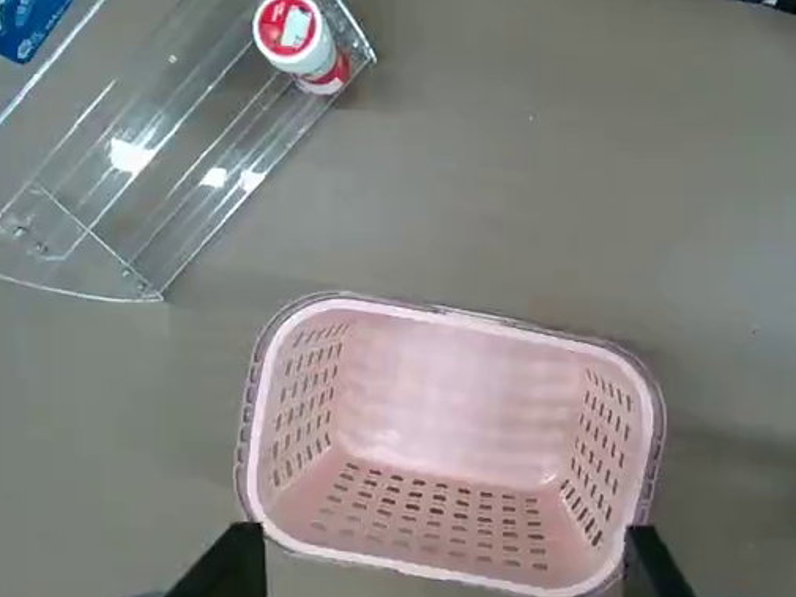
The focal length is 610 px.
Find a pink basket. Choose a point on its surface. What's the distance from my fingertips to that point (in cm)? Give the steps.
Where the fingertips would meet: at (447, 534), depth: about 15.6 cm
Pink basket: at (443, 444), depth: about 61.1 cm
Ahead = object depth - fingertip depth = 61.1 - 15.6 = 45.5 cm
Right of the fingertips: about -2.8 cm
Down from the fingertips: about 5.8 cm
Straight-line distance = sqrt(ahead^2 + right^2 + down^2) = sqrt(45.5^2 + (-2.8)^2 + 5.8^2) = 46.0 cm
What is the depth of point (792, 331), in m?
0.605
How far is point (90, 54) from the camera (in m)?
0.566
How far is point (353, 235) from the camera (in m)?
0.594
